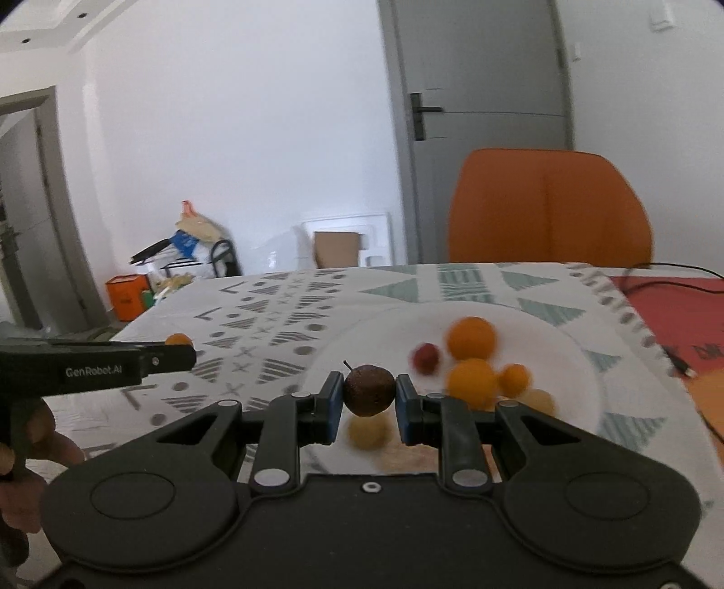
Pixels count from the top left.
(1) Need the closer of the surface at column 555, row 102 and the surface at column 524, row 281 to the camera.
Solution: surface at column 524, row 281
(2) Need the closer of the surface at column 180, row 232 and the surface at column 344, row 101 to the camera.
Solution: surface at column 344, row 101
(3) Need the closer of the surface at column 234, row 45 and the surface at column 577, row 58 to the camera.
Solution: surface at column 577, row 58
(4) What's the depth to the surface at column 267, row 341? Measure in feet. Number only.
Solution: 1.1
